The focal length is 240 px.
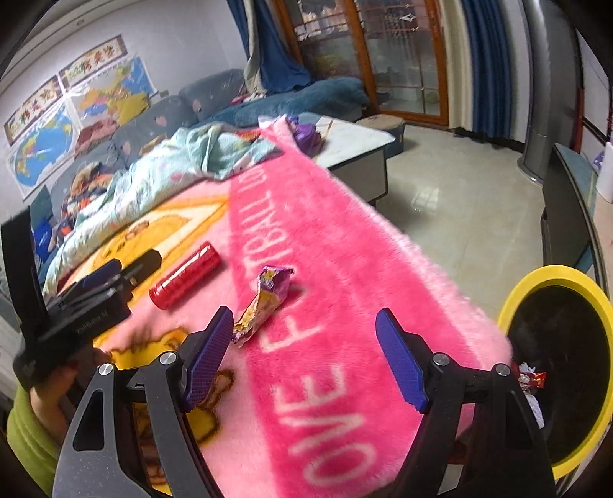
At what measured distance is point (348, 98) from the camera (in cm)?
169.4

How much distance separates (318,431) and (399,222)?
3.337 feet

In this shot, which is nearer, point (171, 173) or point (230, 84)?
point (171, 173)

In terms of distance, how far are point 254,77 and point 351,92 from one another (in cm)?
103.9

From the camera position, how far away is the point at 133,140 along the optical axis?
1733 mm

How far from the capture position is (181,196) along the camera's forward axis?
1.471ft

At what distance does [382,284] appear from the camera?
192 millimetres

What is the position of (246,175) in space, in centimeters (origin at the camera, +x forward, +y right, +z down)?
(42.1, -11.0, -14.6)

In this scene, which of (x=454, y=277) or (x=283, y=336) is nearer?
(x=283, y=336)

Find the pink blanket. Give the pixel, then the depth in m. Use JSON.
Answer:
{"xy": [345, 268], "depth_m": 0.216}

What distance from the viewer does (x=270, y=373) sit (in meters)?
0.163

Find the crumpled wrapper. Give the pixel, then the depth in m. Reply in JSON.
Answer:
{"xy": [263, 302], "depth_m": 0.192}

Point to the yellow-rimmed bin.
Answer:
(555, 276)

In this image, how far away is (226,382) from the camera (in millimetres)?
163

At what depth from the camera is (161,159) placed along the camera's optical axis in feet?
1.527

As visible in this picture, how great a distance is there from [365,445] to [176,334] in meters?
0.202

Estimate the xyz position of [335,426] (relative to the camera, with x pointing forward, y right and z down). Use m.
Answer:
(0.123, 0.021, 0.116)

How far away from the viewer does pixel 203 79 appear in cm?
209.3

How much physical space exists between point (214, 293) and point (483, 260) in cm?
97.4

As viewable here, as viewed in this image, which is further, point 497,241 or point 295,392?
point 497,241
